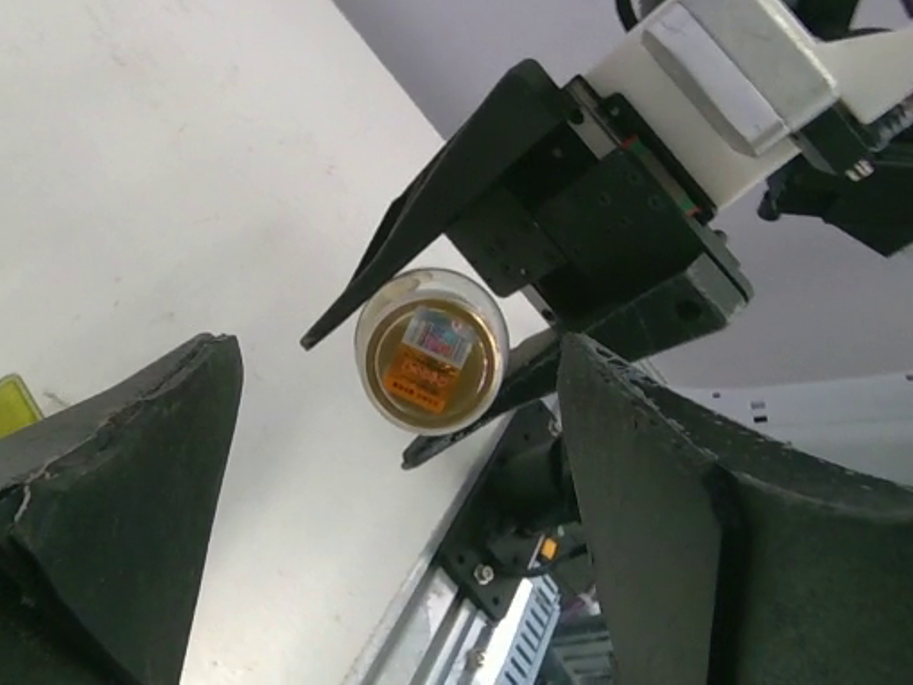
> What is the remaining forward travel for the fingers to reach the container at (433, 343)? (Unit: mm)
24
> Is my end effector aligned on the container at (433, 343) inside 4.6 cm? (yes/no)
Yes.
